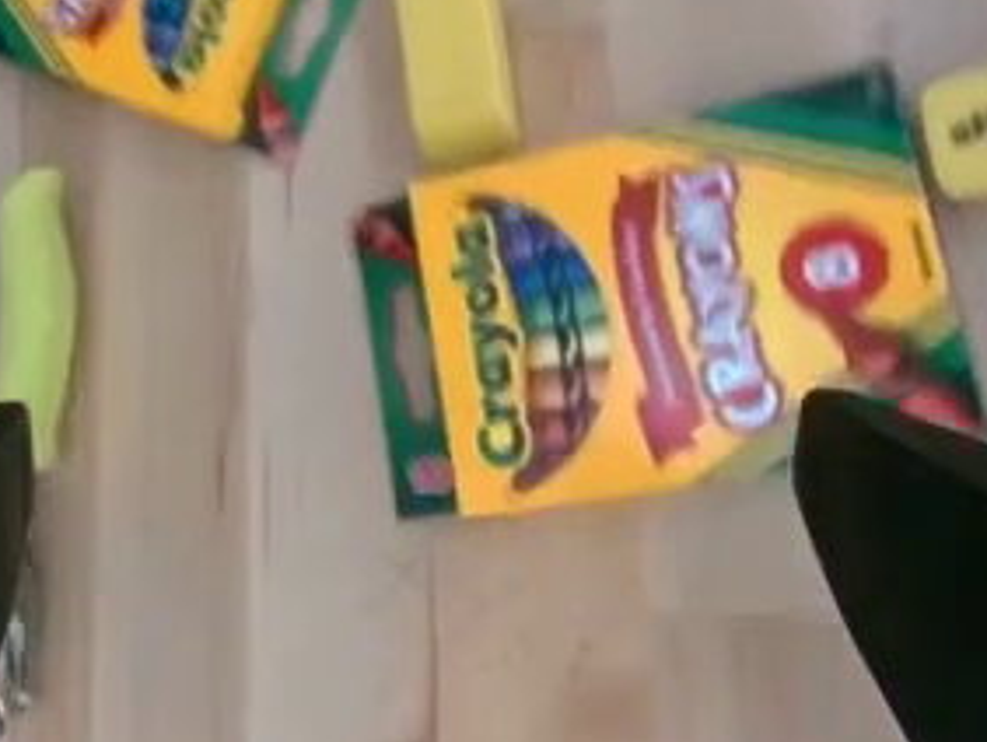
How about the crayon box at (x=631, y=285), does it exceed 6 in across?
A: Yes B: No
B
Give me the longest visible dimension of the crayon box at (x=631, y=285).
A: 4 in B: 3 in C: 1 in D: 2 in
A
